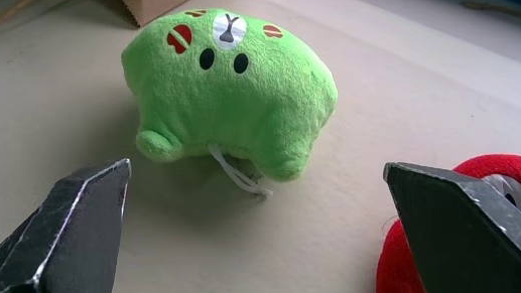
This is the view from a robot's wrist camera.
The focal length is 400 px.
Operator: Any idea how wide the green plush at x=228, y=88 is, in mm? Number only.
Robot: 68
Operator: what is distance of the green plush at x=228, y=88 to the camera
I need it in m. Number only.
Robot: 0.170
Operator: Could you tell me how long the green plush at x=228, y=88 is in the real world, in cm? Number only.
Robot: 9.8
